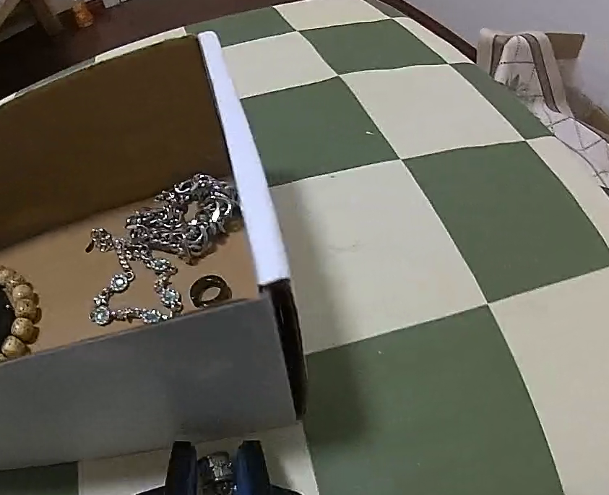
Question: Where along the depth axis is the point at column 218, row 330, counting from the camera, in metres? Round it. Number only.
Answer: 0.08

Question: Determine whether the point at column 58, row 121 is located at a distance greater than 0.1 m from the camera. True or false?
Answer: True

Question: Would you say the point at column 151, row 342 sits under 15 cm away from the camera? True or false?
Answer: True

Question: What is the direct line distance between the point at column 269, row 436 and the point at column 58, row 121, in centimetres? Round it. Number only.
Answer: 14

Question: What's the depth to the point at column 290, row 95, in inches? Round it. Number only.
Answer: 9

